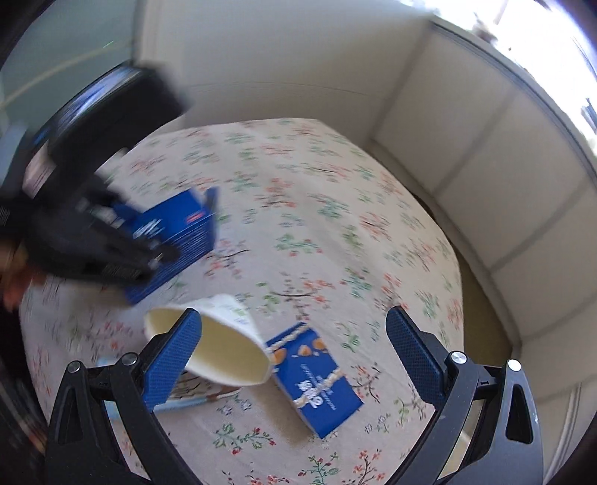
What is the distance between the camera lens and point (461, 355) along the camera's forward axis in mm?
61

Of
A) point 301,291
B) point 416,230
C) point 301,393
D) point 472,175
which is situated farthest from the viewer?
point 472,175

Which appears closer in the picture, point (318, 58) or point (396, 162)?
point (318, 58)

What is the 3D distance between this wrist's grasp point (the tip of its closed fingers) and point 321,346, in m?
0.09

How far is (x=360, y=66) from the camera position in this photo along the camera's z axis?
22.04 inches

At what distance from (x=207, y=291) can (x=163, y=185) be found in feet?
0.54

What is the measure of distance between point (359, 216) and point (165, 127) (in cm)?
37.5

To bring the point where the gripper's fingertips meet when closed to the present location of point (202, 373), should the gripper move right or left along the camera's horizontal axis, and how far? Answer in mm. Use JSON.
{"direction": "left", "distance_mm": 61}

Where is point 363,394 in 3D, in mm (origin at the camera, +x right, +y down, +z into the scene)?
(72, 153, 196)

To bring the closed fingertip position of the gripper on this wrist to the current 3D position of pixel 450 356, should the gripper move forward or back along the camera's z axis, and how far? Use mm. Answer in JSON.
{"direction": "back", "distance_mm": 67}

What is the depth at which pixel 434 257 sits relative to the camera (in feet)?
1.10

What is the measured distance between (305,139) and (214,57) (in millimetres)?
290

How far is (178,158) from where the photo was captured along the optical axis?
0.987 feet

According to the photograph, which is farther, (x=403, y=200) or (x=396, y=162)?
(x=396, y=162)

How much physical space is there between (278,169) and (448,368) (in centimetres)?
32.3

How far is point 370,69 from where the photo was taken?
589 mm

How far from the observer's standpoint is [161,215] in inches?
7.10

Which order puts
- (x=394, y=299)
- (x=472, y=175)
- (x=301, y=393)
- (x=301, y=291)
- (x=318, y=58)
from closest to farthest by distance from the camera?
1. (x=301, y=393)
2. (x=301, y=291)
3. (x=394, y=299)
4. (x=318, y=58)
5. (x=472, y=175)

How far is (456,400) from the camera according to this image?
1.65 inches

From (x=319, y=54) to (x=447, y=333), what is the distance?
708 millimetres

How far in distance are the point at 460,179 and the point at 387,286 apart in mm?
730

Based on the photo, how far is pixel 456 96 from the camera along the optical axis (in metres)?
0.54

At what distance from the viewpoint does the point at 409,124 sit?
2.512 ft

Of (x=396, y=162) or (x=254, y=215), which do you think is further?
(x=396, y=162)

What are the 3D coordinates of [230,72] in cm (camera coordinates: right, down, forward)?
(-14.7, -40.7, 40.9)

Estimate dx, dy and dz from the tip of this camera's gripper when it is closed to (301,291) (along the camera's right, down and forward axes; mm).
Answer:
(7, 11, 115)

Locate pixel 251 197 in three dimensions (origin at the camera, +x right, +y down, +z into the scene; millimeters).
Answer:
(-55, -65, 295)
